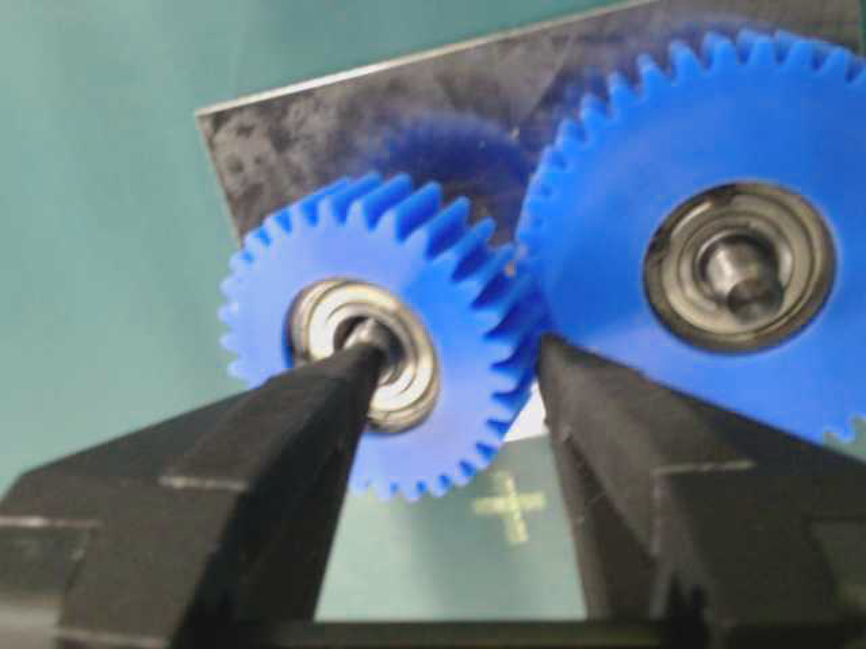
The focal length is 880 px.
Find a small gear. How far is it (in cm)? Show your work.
Location: (435, 284)
Edges: (275, 213), (504, 434)
Size in pixels = sqrt((504 - 275)^2 + (434 - 213)^2) = 318 px
Physical size ≈ 6.0 cm
Distance = focal length * physical size / size in pixels = 880 * 6.0 / 318 = 16.6 cm
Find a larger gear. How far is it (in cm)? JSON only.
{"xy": [636, 177], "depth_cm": 16.0}
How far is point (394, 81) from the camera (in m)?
0.198
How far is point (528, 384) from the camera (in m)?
0.166
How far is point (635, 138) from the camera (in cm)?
15.8
